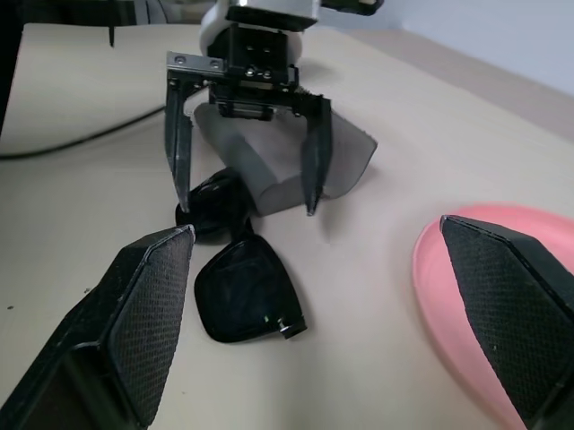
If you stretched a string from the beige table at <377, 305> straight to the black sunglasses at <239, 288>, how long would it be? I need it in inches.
Approximately 3.5 inches

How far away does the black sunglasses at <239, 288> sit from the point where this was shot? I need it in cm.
Approximately 20.1 centimetres

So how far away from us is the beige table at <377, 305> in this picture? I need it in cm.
Approximately 22.2 centimetres

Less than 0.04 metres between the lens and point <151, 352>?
No

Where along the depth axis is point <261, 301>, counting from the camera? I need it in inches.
Approximately 7.7 inches

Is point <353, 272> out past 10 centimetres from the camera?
Yes

